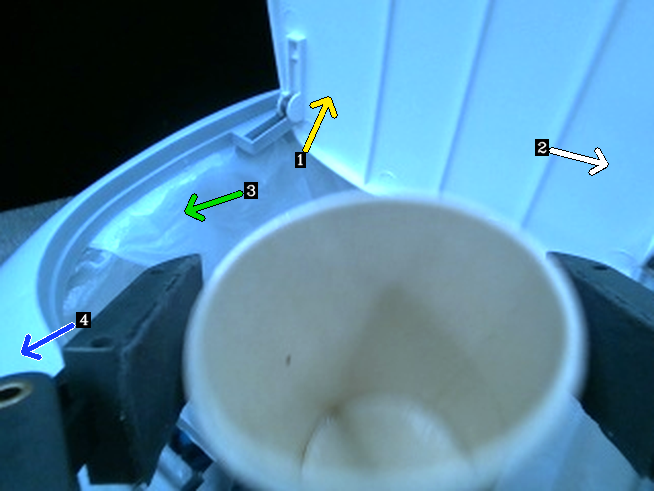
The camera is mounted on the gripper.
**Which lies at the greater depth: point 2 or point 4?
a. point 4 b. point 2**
b

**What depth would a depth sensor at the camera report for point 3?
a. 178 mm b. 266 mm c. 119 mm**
a

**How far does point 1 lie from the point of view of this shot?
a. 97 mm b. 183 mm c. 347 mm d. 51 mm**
b

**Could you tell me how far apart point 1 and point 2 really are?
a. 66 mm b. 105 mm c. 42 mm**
b

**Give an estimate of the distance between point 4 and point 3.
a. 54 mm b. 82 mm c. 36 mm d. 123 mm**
b

